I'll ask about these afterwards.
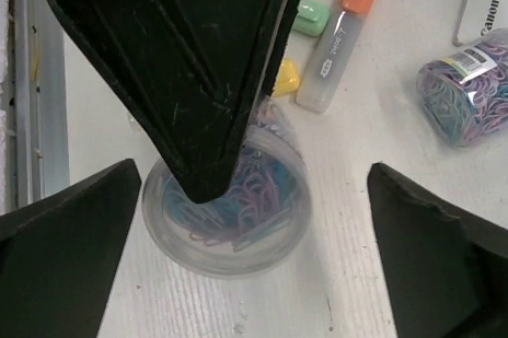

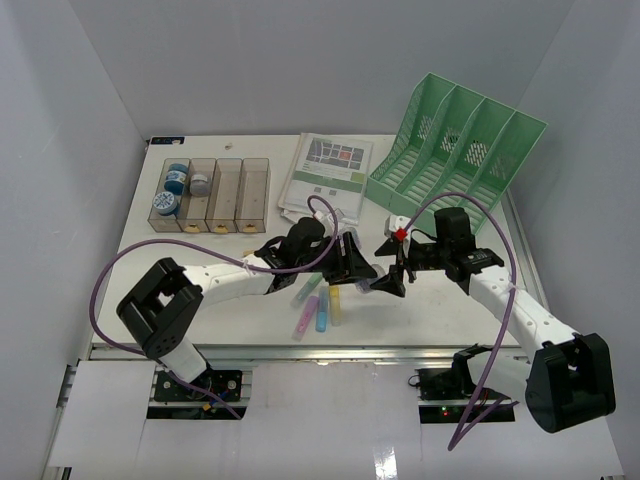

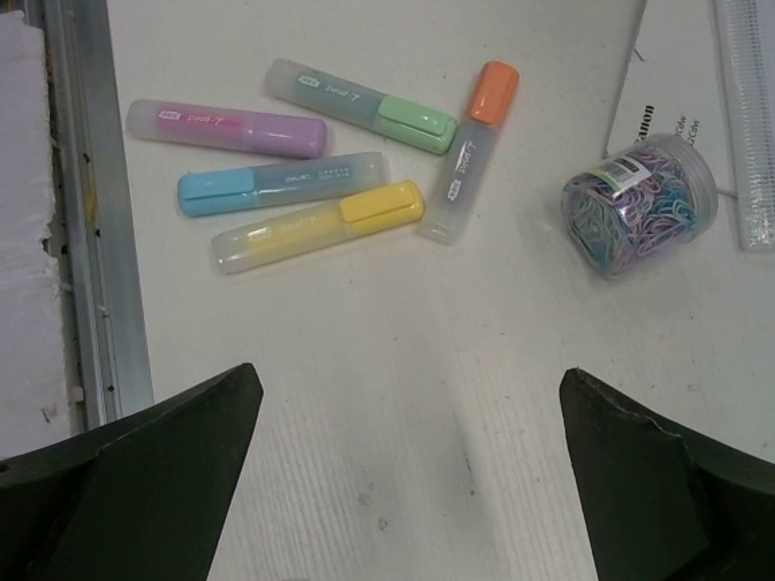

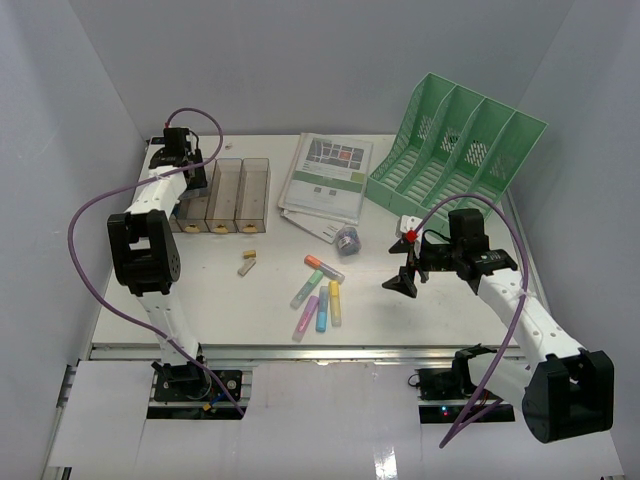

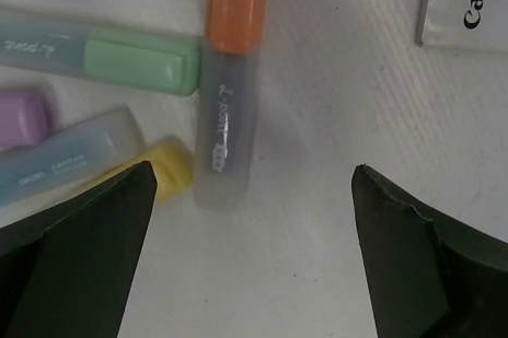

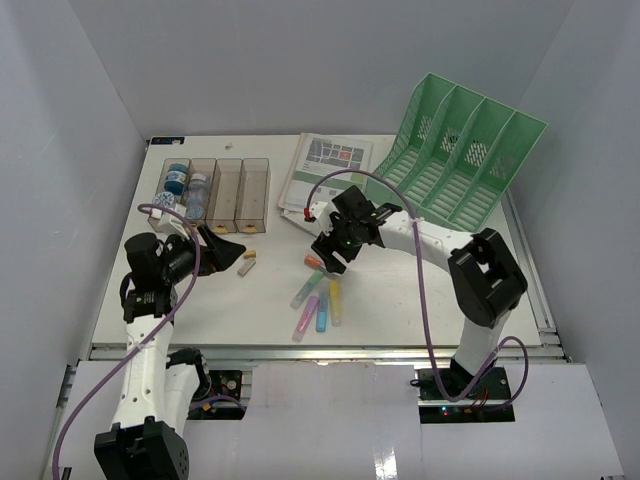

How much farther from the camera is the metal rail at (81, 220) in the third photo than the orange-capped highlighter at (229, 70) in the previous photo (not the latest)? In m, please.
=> 0.151m
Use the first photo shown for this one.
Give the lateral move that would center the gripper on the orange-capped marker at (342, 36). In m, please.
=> right: 0.054m
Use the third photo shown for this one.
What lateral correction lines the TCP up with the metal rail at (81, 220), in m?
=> left: 0.211m
